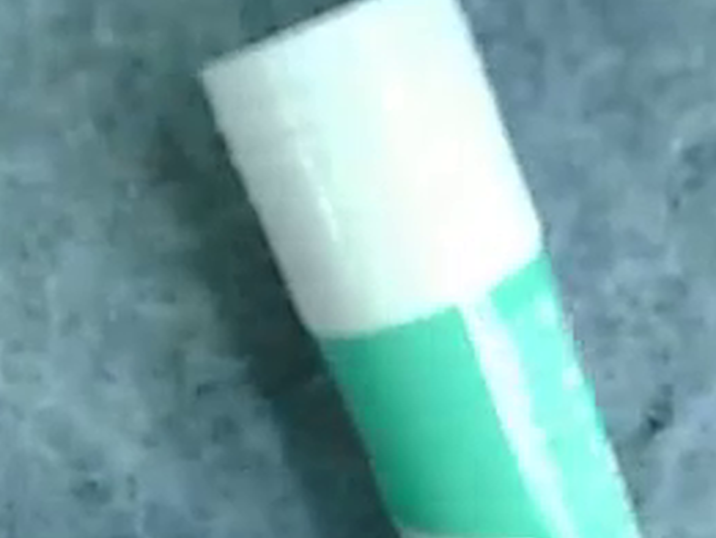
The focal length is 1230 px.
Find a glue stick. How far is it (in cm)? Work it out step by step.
Pixel: (475, 457)
Endpoints: (389, 511), (602, 424)
Size in the image = sqrt((602 - 389)^2 + (511 - 424)^2) = 230 px
True size: about 1.9 cm
Distance = focal length * true size / size in the image = 1230 * 1.9 / 230 = 10.2 cm
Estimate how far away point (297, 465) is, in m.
0.113
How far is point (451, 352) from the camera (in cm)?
9.2
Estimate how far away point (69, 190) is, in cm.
10.4
